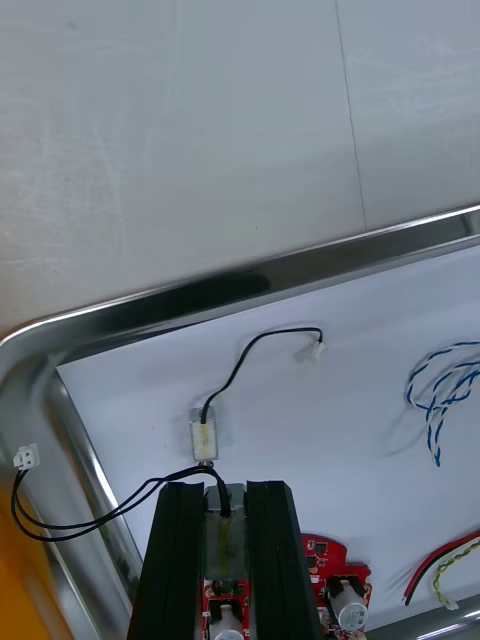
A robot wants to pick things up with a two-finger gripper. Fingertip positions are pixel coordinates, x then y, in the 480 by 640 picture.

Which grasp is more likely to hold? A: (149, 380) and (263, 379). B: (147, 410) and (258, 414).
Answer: B

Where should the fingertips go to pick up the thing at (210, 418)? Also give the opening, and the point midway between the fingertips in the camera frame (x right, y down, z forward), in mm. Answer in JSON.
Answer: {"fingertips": [[161, 427], [242, 444]], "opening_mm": 37, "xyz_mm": [-12, 56, 174]}

